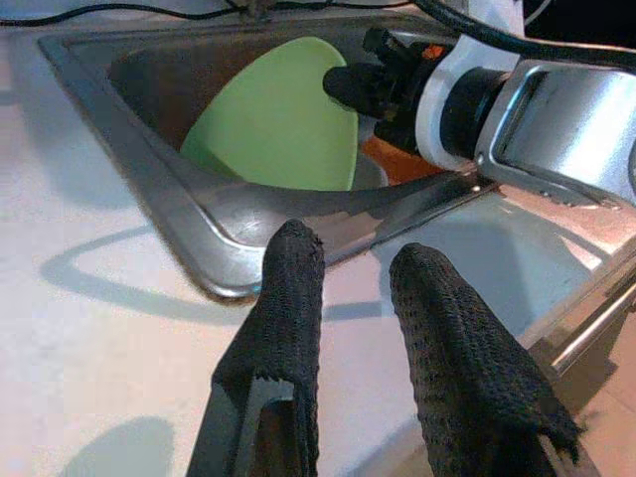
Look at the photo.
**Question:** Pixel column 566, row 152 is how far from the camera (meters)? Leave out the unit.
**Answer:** 0.161

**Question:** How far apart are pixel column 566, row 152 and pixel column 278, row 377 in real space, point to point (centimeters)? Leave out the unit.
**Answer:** 15.7

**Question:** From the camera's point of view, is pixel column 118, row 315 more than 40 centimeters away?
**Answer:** no

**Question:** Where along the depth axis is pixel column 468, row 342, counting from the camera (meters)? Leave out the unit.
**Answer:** 0.065

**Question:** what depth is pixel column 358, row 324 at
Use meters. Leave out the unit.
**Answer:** 0.163

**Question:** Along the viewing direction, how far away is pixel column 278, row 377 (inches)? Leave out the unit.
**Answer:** 2.4

